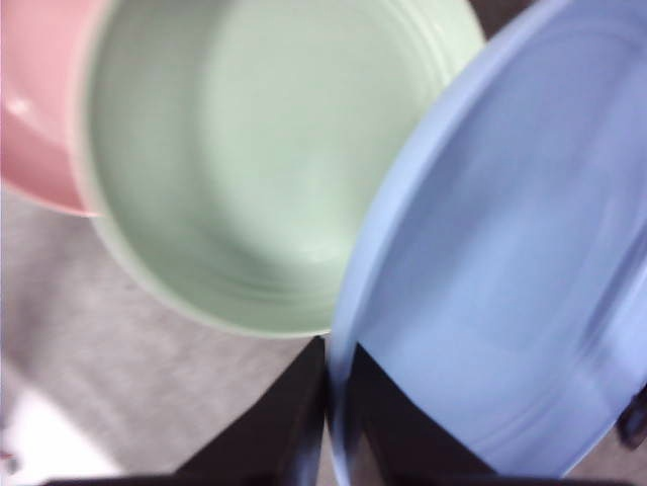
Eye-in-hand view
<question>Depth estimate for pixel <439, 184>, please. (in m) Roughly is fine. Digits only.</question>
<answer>0.12</answer>
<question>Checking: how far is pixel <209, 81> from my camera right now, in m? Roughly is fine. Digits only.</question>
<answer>0.20</answer>
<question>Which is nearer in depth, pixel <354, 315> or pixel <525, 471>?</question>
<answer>pixel <354, 315></answer>
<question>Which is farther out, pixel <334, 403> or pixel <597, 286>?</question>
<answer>pixel <597, 286></answer>
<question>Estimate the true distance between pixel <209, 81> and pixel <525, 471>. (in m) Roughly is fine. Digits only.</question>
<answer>0.21</answer>
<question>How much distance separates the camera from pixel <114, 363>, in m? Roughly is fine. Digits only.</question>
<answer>0.39</answer>
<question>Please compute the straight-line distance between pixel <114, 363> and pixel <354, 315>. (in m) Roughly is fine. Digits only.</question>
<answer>0.36</answer>
